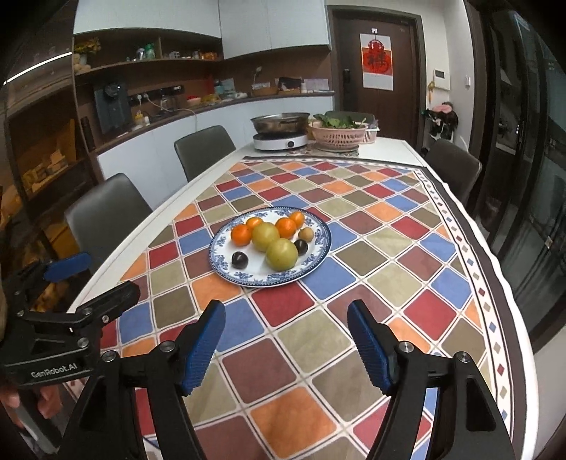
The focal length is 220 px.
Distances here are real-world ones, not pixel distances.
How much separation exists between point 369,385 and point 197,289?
0.281m

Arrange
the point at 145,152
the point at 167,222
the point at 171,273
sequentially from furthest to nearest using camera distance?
1. the point at 145,152
2. the point at 167,222
3. the point at 171,273

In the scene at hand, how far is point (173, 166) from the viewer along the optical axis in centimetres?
117.0

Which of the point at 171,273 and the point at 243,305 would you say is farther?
the point at 171,273

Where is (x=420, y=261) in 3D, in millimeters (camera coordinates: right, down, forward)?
(230, 30, 322)

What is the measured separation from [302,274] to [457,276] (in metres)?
0.271

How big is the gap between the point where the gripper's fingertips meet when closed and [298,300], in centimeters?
17.0

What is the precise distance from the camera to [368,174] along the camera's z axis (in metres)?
0.611

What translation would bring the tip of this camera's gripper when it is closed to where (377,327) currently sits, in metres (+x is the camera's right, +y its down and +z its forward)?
(0.041, 0.002, -0.041)

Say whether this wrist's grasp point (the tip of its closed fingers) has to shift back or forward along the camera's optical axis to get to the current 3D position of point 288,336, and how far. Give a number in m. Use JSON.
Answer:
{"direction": "forward", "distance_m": 0.122}

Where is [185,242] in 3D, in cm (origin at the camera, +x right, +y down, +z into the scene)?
(-21.0, -0.3, 42.4)

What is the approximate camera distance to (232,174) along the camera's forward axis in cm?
70.0

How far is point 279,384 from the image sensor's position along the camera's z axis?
204 mm

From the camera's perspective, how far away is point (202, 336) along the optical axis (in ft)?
0.278

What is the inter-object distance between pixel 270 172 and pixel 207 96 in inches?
68.81

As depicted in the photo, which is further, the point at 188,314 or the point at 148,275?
the point at 148,275

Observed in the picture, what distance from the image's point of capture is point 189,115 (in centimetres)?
119.2

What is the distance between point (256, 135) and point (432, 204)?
30.81 inches

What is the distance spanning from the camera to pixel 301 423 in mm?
166

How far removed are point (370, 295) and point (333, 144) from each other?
0.671m

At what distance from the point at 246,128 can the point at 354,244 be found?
1.973m

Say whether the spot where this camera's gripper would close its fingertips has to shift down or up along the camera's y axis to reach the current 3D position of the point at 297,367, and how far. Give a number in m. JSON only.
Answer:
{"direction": "down", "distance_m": 0.103}

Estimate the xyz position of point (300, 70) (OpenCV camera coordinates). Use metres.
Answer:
(0.138, -1.731, 1.673)

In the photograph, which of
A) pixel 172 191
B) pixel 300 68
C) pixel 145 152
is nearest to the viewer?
pixel 145 152

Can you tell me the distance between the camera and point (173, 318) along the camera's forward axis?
0.280 m

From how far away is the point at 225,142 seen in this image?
105.9 cm

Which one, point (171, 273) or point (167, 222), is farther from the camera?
point (167, 222)
